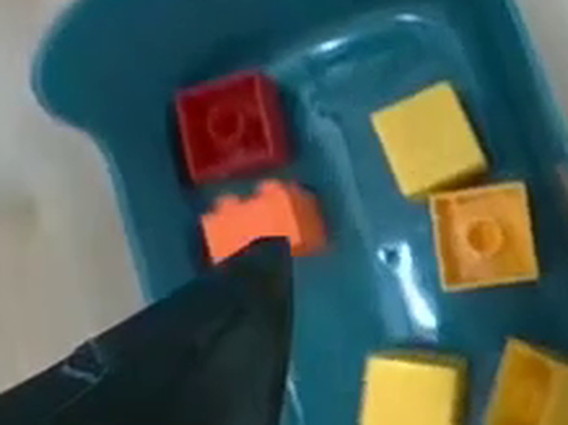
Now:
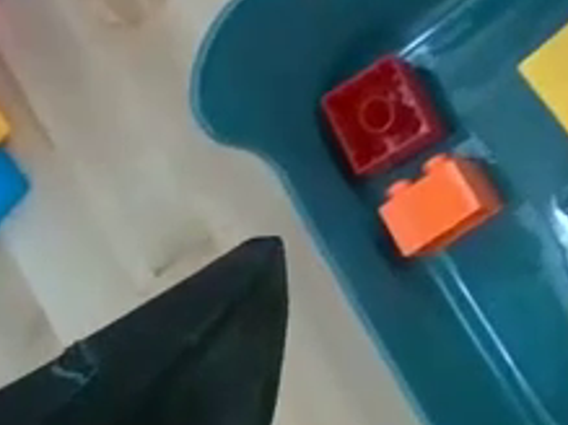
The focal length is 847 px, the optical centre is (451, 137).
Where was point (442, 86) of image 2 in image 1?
[297, 112]
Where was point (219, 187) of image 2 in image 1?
[51, 155]
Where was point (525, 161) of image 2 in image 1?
[356, 207]
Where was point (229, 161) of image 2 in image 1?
[61, 134]
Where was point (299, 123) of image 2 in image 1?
[144, 113]
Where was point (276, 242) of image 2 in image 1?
on the gripper
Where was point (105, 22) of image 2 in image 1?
out of view
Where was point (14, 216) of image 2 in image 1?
out of view
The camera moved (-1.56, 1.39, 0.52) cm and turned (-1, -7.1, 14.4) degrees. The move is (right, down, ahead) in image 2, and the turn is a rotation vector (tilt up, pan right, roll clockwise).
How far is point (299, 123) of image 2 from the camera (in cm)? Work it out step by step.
In image 1: (144, 113)
Lens distortion: small
Corrected for the turn = (144, 113) rotated by (1, 7.1, -14.4) degrees = (259, 161)
Parallax in x = 259 − 299 = -40 px
Pixels from centre = 259 − 451 = -192 px
Depth = (focal length × move right − pixels from centre × move ahead) / parallax = (847 × (-1.56) − (-192) × 0.52) / (-40) = (-1321.32 − (-99.84)) / (-40) = -1221.48 / (-40) = 30.5 cm
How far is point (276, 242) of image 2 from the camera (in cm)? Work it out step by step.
In image 1: it moves with the camera, so can't triangulate
Estimated depth ≈ 10.7 cm
